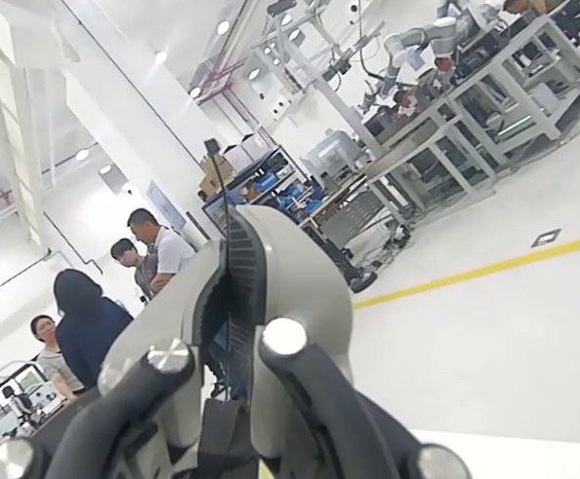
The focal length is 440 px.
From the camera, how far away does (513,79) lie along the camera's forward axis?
3.43 meters

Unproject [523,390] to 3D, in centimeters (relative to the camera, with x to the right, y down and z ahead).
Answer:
(75.6, 50.8, 160.3)

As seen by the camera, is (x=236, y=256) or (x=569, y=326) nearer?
(x=236, y=256)

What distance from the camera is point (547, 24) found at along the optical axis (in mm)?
3825

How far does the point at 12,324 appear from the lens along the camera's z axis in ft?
16.89

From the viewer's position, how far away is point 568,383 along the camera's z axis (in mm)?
1507

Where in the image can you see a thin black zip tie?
[211, 146]

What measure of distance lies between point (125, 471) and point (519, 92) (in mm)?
3909

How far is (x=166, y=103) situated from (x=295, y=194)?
5.034 feet

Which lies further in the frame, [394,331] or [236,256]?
[394,331]

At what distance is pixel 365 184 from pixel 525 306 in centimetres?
237.5

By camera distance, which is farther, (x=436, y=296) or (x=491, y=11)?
(x=491, y=11)

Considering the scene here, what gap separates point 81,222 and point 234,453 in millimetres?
6069

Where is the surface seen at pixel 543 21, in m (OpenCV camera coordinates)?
(1.914, -1.703, 3.724)

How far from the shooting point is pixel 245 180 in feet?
14.31

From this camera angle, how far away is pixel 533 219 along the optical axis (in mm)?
2687

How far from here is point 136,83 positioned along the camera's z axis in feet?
11.85

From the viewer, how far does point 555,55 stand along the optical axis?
3.80 m
